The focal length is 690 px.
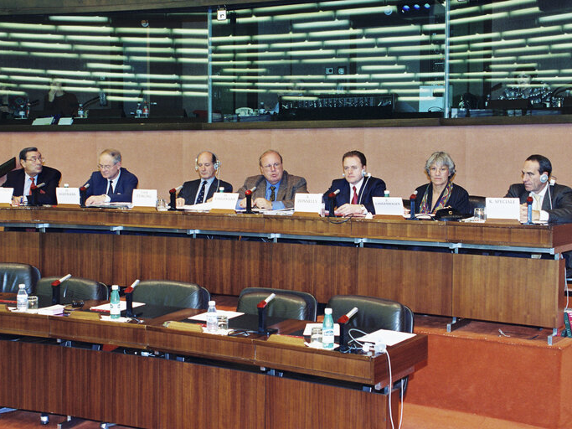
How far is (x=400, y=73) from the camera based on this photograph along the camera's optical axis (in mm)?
6430

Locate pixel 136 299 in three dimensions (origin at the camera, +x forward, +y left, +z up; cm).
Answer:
(368, 80, -45)

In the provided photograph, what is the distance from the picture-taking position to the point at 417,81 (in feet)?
20.8

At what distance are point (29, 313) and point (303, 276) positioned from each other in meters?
1.71

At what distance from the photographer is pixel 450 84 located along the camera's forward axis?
6.19 meters

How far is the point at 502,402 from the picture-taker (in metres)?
3.63

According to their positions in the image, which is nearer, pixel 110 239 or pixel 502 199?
pixel 502 199

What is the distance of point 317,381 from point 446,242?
1.43m

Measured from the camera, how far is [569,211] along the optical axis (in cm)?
423

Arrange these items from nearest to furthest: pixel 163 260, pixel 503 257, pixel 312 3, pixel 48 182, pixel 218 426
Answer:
pixel 218 426 < pixel 503 257 < pixel 163 260 < pixel 48 182 < pixel 312 3

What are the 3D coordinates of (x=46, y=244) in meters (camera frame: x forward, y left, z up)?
(5.13, 1.79, -0.22)

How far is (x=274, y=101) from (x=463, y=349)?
153 inches

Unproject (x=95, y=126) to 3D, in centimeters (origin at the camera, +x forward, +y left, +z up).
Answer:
(752, 207, 96)

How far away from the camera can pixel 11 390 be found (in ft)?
11.2

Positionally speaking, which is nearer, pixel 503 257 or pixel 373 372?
pixel 373 372

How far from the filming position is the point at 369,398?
257cm

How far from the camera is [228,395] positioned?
2.89 metres

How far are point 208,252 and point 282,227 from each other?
57 centimetres

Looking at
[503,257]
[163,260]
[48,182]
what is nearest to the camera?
[503,257]

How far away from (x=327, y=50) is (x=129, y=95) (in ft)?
7.30

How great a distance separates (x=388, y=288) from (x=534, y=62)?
9.69 feet

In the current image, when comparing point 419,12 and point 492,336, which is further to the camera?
point 419,12

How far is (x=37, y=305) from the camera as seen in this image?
11.1 ft
